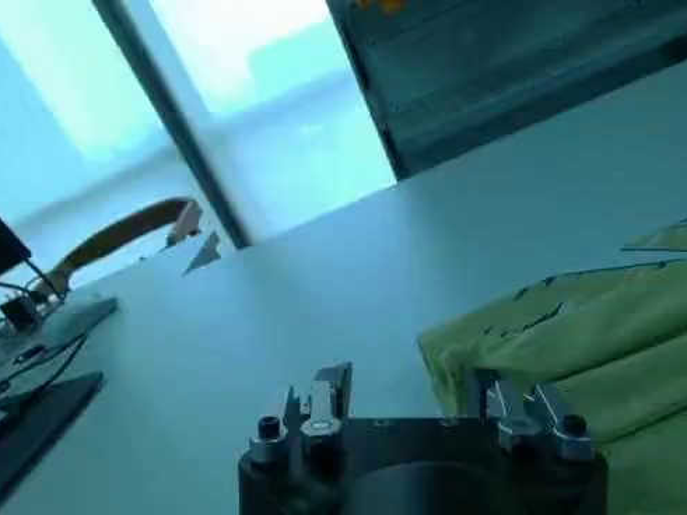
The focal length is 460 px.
Quick one: pixel (x=83, y=321) or pixel (x=23, y=165), which is farther out from the camera?
pixel (x=23, y=165)
Next: depth of pixel (x=105, y=230) minus depth of pixel (x=112, y=378). Round it.
1.3m
I'd like the distance from the camera to pixel (x=511, y=157). Round it.
0.5m
Can you tell if pixel (x=294, y=144) is more than 3m away from the camera?
no
What is the true 3D distance from pixel (x=511, y=157) to pixel (x=112, y=378)? Round it.
0.5m
How long would a straight line from pixel (x=105, y=230) to pixel (x=294, y=144) be? Round it.
0.8m
